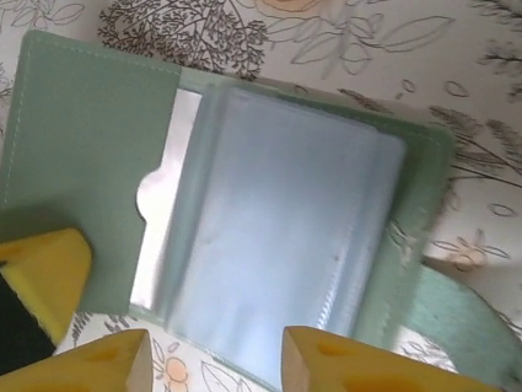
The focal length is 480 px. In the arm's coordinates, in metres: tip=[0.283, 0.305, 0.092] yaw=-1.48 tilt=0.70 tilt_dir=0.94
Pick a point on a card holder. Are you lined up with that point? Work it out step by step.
Card holder: pixel (294, 204)
Spot straight below the gripper: (333, 276)
Offset right in the picture ≈ -0.013 m
Offset up in the picture ≈ 0.022 m
Picture right, in the arm's axes = (cos(yaw), sin(yaw)) = (cos(-1.48), sin(-1.48)) = (0.091, -0.996)
Picture up, in the arm's axes = (-sin(yaw), cos(yaw)) = (0.996, 0.091)
Move = offset right * picture right + offset up * picture up = -0.013 * (0.091, -0.996) + 0.022 * (0.996, 0.091) = (0.021, 0.015) m
Target = tip + move = (0.283, 0.305) + (0.021, 0.015) = (0.304, 0.320) m
Length of the move = sqrt(0.021^2 + 0.015^2) = 0.026 m
Lined up (within 0.02 m)? 0.026 >= 0.02, so no
